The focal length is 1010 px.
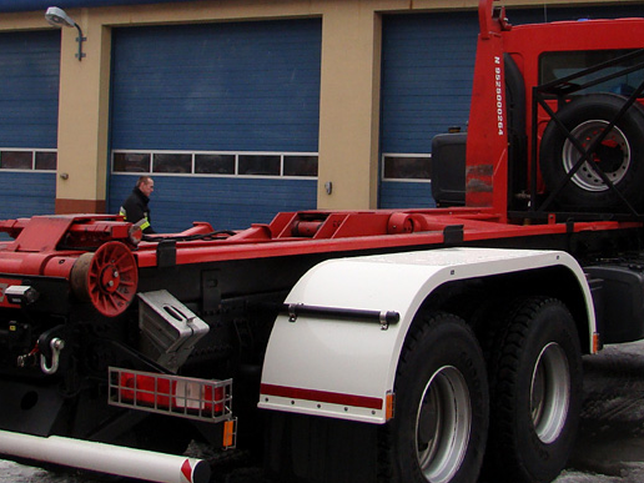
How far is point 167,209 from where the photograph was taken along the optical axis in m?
20.8

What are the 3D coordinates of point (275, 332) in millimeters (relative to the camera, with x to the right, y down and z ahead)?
(-213, 414, 4578)

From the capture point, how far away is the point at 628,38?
27.5ft

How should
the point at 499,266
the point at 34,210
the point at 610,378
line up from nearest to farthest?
1. the point at 499,266
2. the point at 610,378
3. the point at 34,210

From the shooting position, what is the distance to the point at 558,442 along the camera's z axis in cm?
586

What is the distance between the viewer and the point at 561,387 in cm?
603

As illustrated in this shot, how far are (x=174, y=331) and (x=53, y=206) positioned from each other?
18932 mm

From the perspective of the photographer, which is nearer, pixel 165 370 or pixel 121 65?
pixel 165 370

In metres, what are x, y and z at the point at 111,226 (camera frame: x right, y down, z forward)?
(-0.89, -0.06, 4.23)

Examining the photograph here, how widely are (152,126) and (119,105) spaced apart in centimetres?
99

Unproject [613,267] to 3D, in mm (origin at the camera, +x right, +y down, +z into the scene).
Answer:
(2063, 185, 7177)

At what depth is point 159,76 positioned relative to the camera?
2097cm

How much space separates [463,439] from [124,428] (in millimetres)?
1657

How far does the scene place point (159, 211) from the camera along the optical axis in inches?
829

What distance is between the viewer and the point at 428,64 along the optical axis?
1851 cm

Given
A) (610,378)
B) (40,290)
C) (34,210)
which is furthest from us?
(34,210)

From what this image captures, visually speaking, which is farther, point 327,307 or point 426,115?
point 426,115

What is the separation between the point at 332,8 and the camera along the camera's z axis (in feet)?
62.1

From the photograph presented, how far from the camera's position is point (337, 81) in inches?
740

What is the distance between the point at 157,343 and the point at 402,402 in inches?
43.2

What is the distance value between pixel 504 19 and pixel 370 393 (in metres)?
5.27

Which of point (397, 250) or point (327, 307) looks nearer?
point (327, 307)

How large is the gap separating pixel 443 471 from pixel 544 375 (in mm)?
1364
